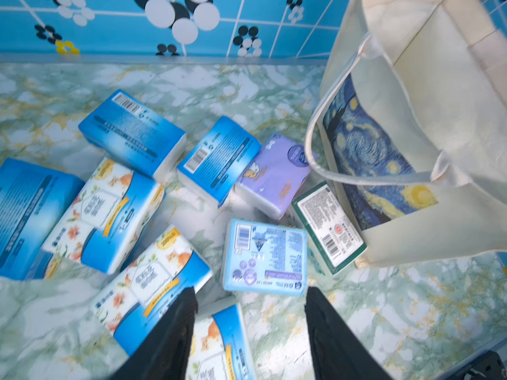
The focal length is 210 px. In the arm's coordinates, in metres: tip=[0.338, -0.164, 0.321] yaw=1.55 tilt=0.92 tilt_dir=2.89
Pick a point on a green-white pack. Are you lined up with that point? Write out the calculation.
Green-white pack: at (328, 227)
Where the gripper would land if lowered straight down: (200, 285)
Error right in the image ≈ 0.223 m
Error up in the image ≈ 0.089 m
Image right, in the arm's axes = (cos(yaw), sin(yaw)) = (cos(1.55), sin(1.55)) = (0.021, 1.000)
Image up, in the arm's axes = (-sin(yaw), cos(yaw)) = (-1.000, 0.021)
Move = error right × image right + error up × image up = 0.223 × (0.021, 1.000) + 0.089 × (-1.000, 0.021) = (-0.084, 0.225) m
Target = tip + move = (0.338, -0.164) + (-0.084, 0.225) = (0.254, 0.061) m
Length of the move = √((-0.084)² + 0.225²) = 0.240 m
Lined up (within 0.02 m)? 0.240 ≥ 0.02, so no
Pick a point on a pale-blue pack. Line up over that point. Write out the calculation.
Pale-blue pack: at (265, 257)
Where the gripper would land if lowered straight down: (200, 285)
Error right in the image ≈ 0.101 m
Error up in the image ≈ 0.038 m
Image right, in the arm's axes = (cos(yaw), sin(yaw)) = (cos(1.55), sin(1.55)) = (0.021, 1.000)
Image up, in the arm's axes = (-sin(yaw), cos(yaw)) = (-1.000, 0.021)
Move = error right × image right + error up × image up = 0.101 × (0.021, 1.000) + 0.038 × (-1.000, 0.021) = (-0.036, 0.102) m
Target = tip + move = (0.338, -0.164) + (-0.036, 0.102) = (0.302, -0.062) m
Length of the move = √((-0.036)² + 0.102²) = 0.108 m
Lined up before moving (within 0.02 m)? 0.108 ≥ 0.02, so no
